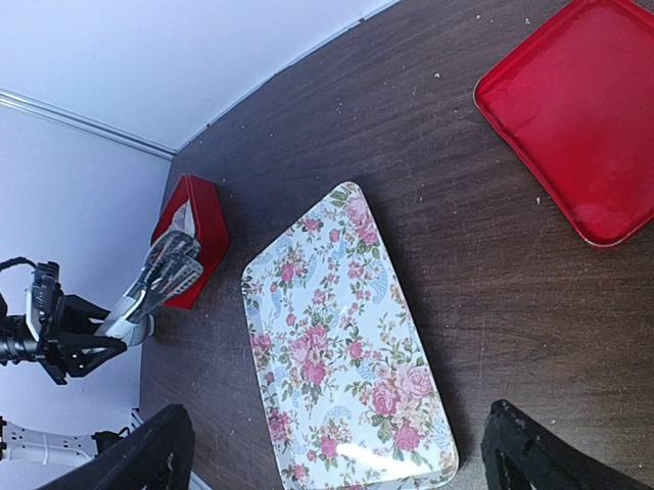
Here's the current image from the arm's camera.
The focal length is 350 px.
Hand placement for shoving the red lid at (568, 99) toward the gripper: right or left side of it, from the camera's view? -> right
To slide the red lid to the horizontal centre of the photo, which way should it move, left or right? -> left
